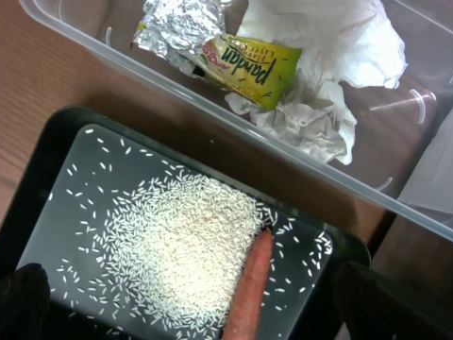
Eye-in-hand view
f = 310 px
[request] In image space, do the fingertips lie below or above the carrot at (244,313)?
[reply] above
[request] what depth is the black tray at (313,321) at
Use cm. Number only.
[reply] 26.8
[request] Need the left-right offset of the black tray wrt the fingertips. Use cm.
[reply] right 11.0
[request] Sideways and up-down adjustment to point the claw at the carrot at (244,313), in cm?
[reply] right 4.6; down 14.2
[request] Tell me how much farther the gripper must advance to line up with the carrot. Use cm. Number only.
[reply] 10.2
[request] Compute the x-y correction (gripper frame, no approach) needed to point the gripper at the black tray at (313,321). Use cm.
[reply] right 11.0; down 16.5
